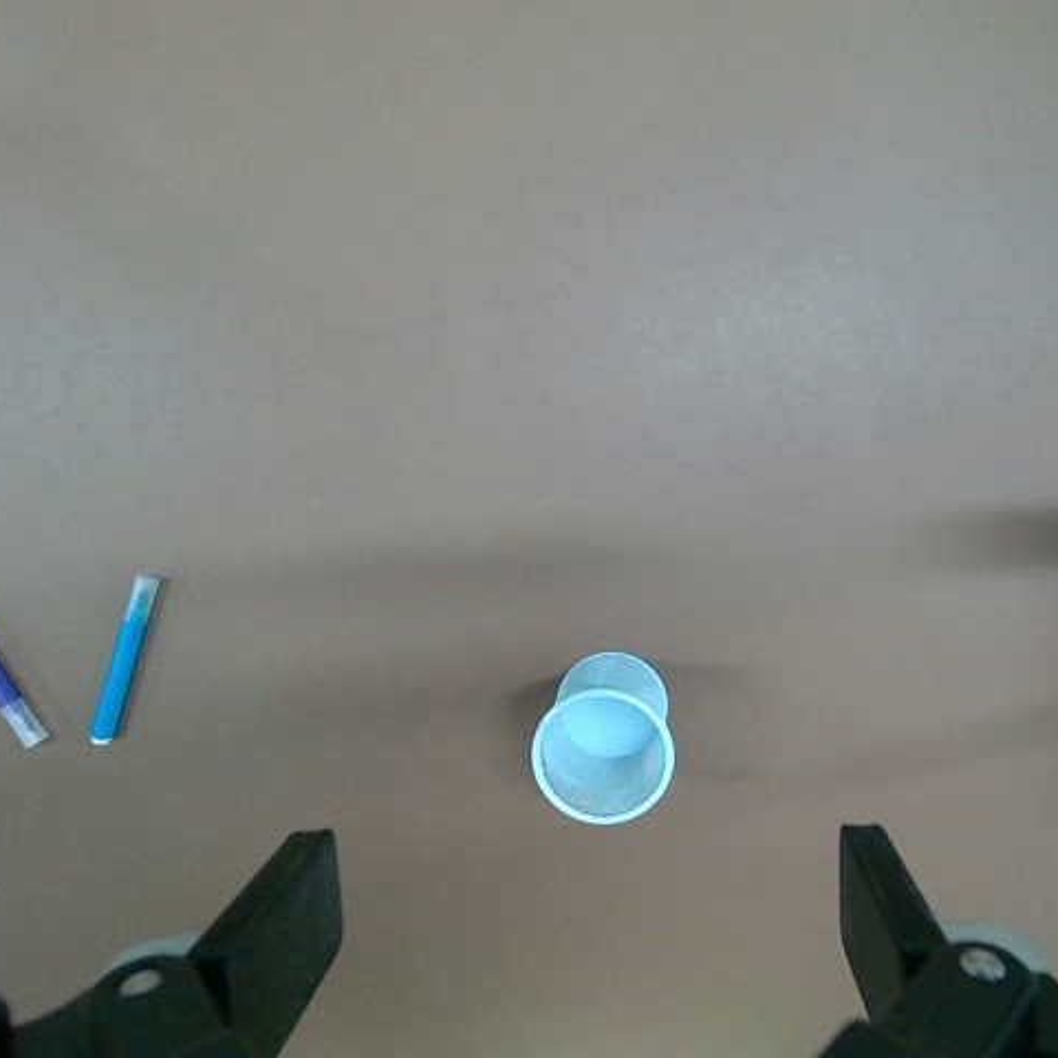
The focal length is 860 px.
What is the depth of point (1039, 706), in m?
0.63
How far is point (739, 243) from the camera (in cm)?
58.8
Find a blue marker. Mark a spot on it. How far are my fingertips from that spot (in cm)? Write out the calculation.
Where the fingertips would meet: at (590, 843), depth ≈ 16.4 cm
Blue marker: at (144, 589), depth ≈ 61.6 cm
Ahead = object depth - fingertip depth = 61.6 - 16.4 = 45.2 cm
Right of the fingertips ≈ -35.5 cm
Down from the fingertips ≈ -1.8 cm
Straight-line distance = √(ahead² + right² + down²) = √(45.2² + (-35.5)² + (-1.8)²) = 57.5 cm
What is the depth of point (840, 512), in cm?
61.3
